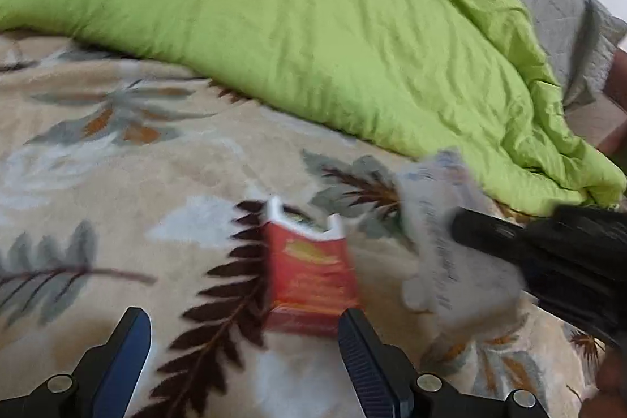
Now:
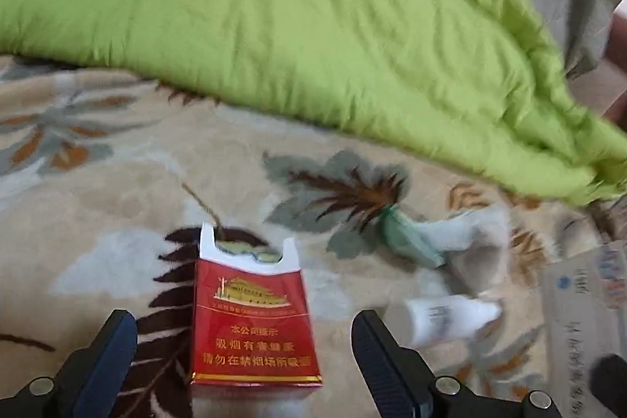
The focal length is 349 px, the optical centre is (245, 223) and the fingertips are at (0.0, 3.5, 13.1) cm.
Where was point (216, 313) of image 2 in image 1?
[285, 263]
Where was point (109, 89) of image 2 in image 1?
[167, 80]
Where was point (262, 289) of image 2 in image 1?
[317, 249]
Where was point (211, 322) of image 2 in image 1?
[284, 268]
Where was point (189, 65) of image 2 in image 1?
[240, 68]
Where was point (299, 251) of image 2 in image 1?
[340, 226]
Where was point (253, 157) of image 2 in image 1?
[295, 153]
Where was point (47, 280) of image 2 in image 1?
[146, 226]
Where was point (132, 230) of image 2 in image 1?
[212, 196]
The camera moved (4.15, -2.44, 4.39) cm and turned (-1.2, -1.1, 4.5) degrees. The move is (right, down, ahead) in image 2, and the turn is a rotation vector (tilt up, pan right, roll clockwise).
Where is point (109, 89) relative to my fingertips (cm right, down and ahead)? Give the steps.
Match in image 1: (167, 80)
Lens distortion: too large to triangulate
Depth by eye: about 29.6 cm
Right of the camera: about -12.9 cm
Down from the camera: about -12.7 cm
From the fingertips = (right, down, depth) - fingertips = (-12.9, -12.7, 29.6) - (0.0, 3.5, 13.1) = (-12.9, -16.2, 16.5) cm
If I closed now, would that point be between the fingertips? no
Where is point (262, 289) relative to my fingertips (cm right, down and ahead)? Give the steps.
Match in image 1: (317, 249)
Lens distortion: small
With the camera's turn undone = (317, 249) rotated by (1.2, 1.1, -4.5) degrees = (325, 236)
Parallax in x = 325 - 262 = 63 px
Pixels from centre = 325 - 245 = 80 px
Depth = (focal length * move right - pixels from centre * move ahead) / parallax = (349 * 4.15 - 80 * 4.39) / 63 = (1448.35 - 351.2) / 63 = 1097.15 / 63 = 17.4 cm
Right of the camera = (x - centre x) * depth / focal length = (262 - 245) * 17.4 / 349 = 0.8 cm
Down from the camera = (y - centre y) * depth / focal length = (289 - 223) * 17.4 / 349 = 3.3 cm
From the fingertips = (right, down, depth) - fingertips = (0.8, 3.3, 17.4) - (0.0, 3.5, 13.1) = (0.8, -0.2, 4.3) cm
If I closed now, would that point be between the fingertips? no
